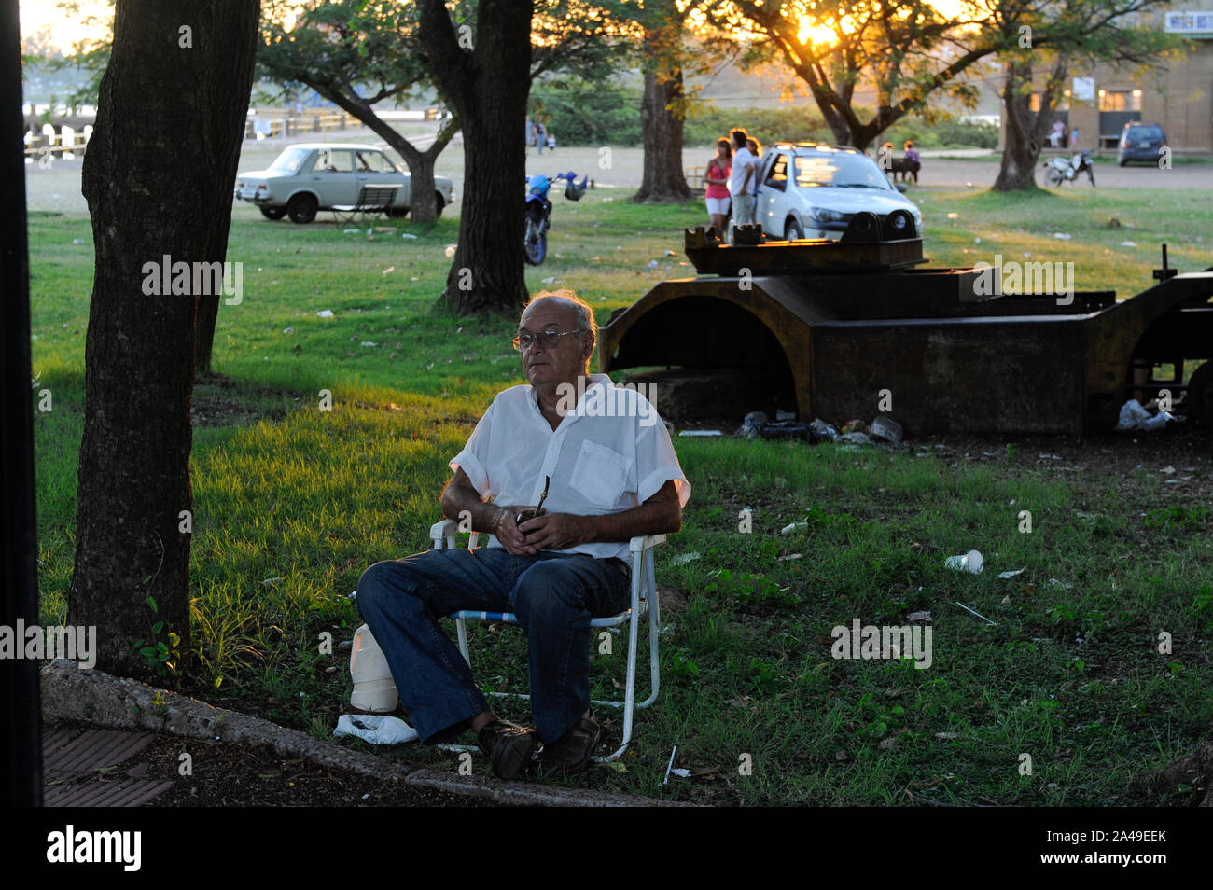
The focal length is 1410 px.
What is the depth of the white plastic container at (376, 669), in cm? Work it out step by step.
Opposite edges: (367, 625), (368, 712)
Actual size ≈ 29.1 cm
Size in the image = √((368 − 367)² + (712 − 625)²) = 87 px
Depth = focal length × actual size ÷ size in the image = 1410 × 29.1 ÷ 87 = 471.6 cm
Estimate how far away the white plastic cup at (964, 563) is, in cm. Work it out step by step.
Opposite edges: (945, 560), (983, 568)
Actual size ≈ 17.6 cm
Size in the image = √((983 − 945)² + (568 − 560)²) = 39 px
Depth = focal length × actual size ÷ size in the image = 1410 × 17.6 ÷ 39 = 636.3 cm
